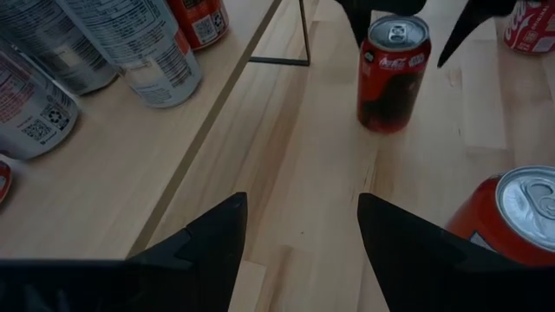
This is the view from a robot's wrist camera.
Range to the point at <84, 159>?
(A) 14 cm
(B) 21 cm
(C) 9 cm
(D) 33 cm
(B)
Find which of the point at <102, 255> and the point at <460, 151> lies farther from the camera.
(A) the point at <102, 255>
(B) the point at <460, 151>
(B)
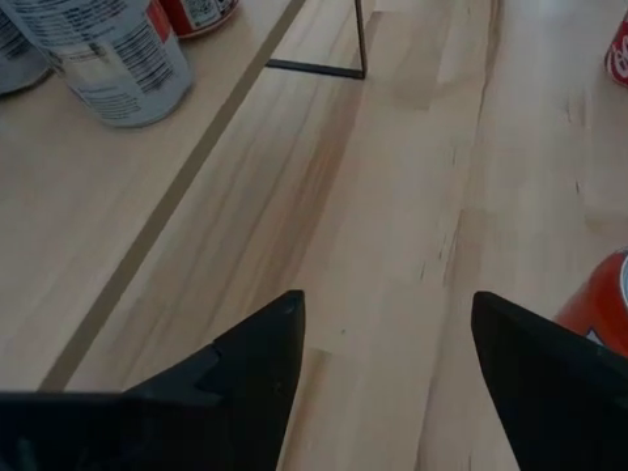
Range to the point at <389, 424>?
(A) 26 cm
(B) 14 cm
(A)
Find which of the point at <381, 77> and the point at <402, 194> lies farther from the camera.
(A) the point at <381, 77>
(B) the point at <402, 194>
(A)
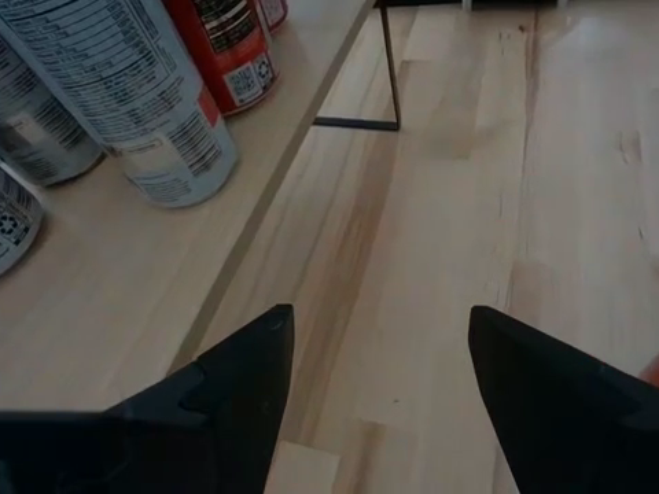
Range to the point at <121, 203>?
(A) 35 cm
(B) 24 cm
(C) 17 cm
(B)
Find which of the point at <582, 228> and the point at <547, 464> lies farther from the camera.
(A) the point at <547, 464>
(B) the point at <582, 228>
(B)
